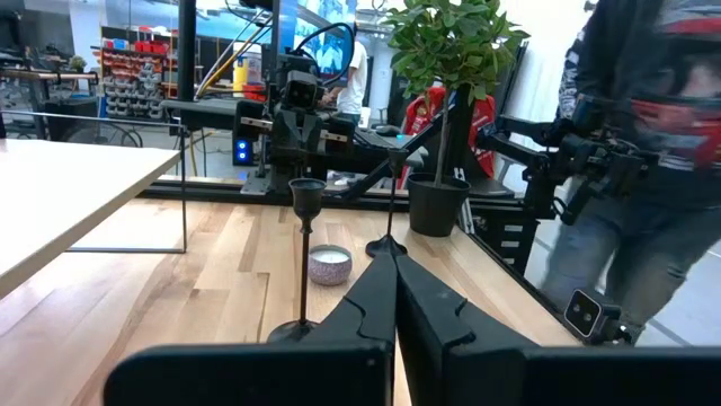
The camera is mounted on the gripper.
1. What's the distance to the spot at (266, 285) from the camera position? Tell me briefly.
Depth: 21.5 in.
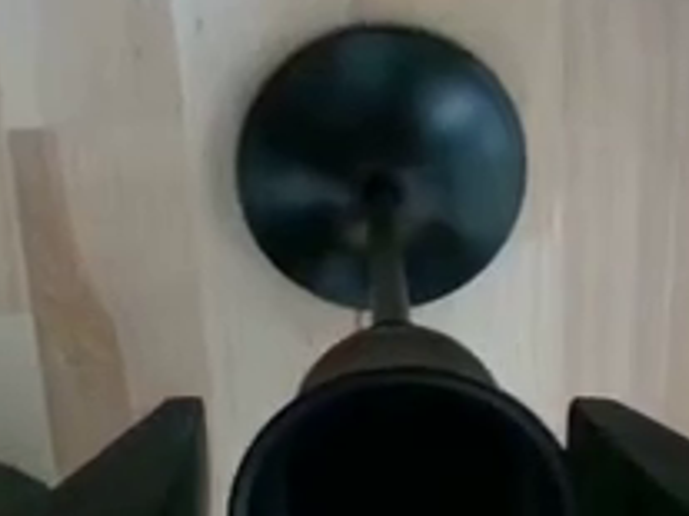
2. What's the distance to the spot at (164, 14) from the camera position? Tell me briefly.
Depth: 10.2 in.
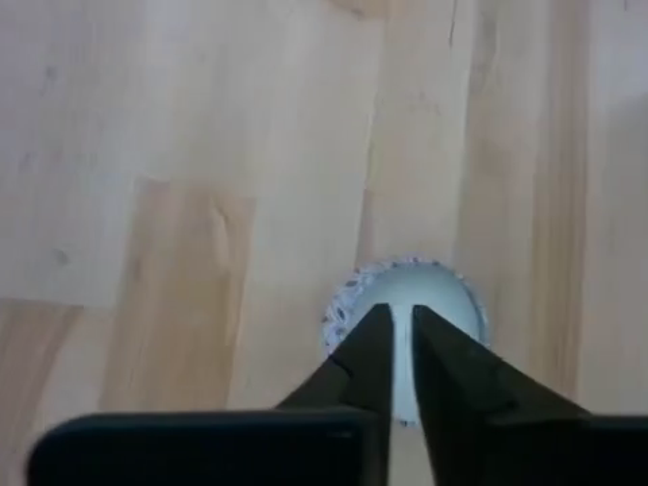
3. What's the distance to the spot at (435, 353) from the camera position? Tell me briefly.
Depth: 3.1 in.
